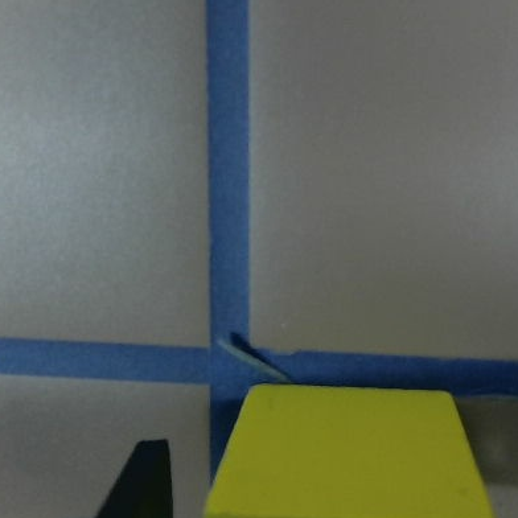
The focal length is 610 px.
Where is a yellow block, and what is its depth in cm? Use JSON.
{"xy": [350, 464], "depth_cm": 13.0}
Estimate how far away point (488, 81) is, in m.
0.146
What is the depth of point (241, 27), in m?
0.150
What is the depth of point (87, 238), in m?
0.161
